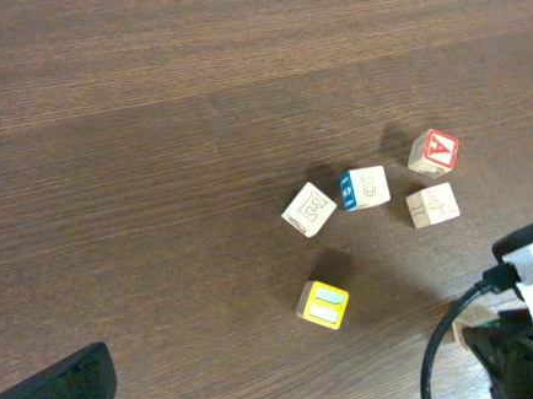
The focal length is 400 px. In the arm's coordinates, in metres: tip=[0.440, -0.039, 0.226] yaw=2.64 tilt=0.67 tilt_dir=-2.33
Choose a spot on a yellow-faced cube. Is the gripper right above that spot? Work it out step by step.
Yellow-faced cube: pixel (323, 301)
Where the gripper would land: (251, 317)
Gap right in the picture ≈ 0.052 m
Gap up in the picture ≈ 0.013 m
Picture right, in the arm's axes = (cos(yaw), sin(yaw)) = (cos(2.64), sin(2.64)) = (-0.877, 0.481)
Picture up, in the arm's axes = (-sin(yaw), cos(yaw)) = (-0.481, -0.877)
Move = gap right × picture right + gap up × picture up = 0.052 × (-0.877, 0.481) + 0.013 × (-0.481, -0.877) = (-0.052, 0.014) m
Target = tip + move = (0.440, -0.039) + (-0.052, 0.014) = (0.388, -0.025) m
Distance to move = √((-0.052)² + 0.014²) = 0.054 m
Lined up (within 0.02 m)? 0.054 ≥ 0.02, so no
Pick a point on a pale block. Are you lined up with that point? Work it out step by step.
Pale block: pixel (308, 210)
Where the gripper would land: (251, 317)
Gap right in the picture ≈ 0.040 m
Gap up in the picture ≈ 0.083 m
Picture right, in the arm's axes = (cos(yaw), sin(yaw)) = (cos(2.64), sin(2.64)) = (-0.877, 0.481)
Picture up, in the arm's axes = (-sin(yaw), cos(yaw)) = (-0.481, -0.877)
Move = gap right × picture right + gap up × picture up = 0.040 × (-0.877, 0.481) + 0.083 × (-0.481, -0.877) = (-0.075, -0.054) m
Target = tip + move = (0.440, -0.039) + (-0.075, -0.054) = (0.365, -0.093) m
Distance to move = √((-0.075)² + (-0.054)²) = 0.092 m
Lined up (within 0.02 m)? 0.092 ≥ 0.02, so no
